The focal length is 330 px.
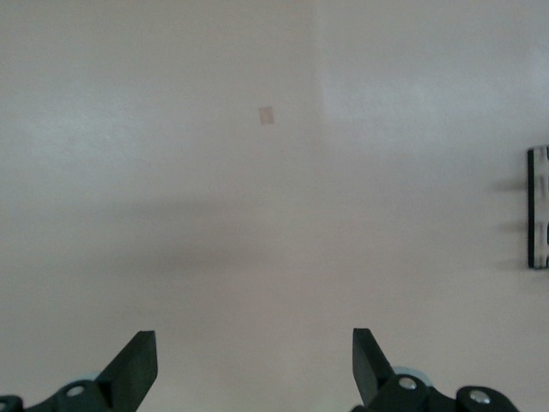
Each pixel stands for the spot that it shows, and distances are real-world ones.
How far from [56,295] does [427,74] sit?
827 millimetres

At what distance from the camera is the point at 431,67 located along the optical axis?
568 mm

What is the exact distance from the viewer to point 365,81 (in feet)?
1.892

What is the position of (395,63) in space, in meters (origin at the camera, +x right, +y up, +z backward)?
(0.203, 0.253, -0.569)

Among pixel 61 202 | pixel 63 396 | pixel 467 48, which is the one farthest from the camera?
pixel 61 202

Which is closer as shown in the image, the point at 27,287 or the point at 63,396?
the point at 63,396

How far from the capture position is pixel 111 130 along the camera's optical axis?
0.611m

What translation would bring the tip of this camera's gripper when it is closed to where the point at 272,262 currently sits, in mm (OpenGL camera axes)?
(1, -39, -476)

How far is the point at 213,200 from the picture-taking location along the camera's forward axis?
2.051 feet

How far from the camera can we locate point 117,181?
0.627m

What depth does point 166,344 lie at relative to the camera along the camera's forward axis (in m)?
0.680

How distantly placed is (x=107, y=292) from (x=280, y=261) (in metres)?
0.355

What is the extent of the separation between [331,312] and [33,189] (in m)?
0.626

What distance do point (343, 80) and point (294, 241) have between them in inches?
11.91

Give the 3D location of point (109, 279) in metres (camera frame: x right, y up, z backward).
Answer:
(-0.336, -0.139, -0.662)

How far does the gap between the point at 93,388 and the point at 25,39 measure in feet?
2.357

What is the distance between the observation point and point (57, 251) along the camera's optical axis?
657mm

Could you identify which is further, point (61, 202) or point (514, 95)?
point (61, 202)

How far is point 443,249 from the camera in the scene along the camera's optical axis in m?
0.621

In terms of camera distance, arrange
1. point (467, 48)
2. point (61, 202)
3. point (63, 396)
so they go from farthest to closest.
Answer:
point (61, 202) → point (467, 48) → point (63, 396)

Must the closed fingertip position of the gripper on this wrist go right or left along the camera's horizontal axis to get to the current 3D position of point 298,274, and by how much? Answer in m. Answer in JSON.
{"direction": "right", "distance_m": 0.051}

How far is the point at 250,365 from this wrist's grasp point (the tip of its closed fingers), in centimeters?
57.8

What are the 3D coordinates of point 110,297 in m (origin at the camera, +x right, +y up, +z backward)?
(-0.338, -0.177, -0.668)

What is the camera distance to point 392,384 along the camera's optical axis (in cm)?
10.4

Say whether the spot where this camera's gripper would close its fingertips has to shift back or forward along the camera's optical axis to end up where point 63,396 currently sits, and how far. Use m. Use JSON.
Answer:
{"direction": "back", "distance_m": 0.064}

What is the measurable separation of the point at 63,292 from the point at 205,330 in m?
0.299
